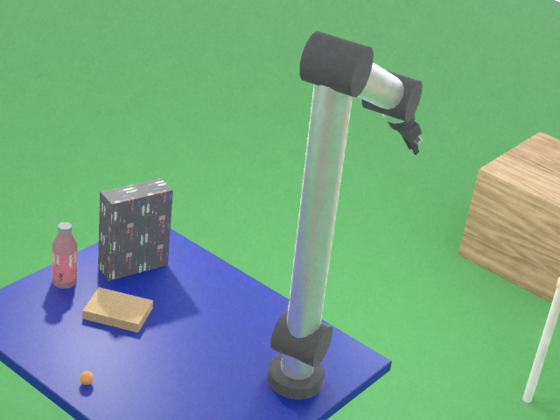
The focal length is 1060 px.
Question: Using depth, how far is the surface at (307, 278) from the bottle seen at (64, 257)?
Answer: It comes to 2.1 feet.

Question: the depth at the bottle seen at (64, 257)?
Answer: The camera is 7.8 feet from the bottle seen at (64, 257).

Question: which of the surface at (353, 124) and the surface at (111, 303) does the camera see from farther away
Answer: The surface at (353, 124) sits farther back.

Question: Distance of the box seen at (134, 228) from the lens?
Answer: I'd estimate 7.9 feet.

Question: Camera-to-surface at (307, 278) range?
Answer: 6.7 feet from the camera.

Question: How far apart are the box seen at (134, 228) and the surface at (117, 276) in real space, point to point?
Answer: Best guess: 0.4 feet.

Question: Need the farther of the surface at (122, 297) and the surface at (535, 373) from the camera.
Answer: The surface at (535, 373) is deeper.

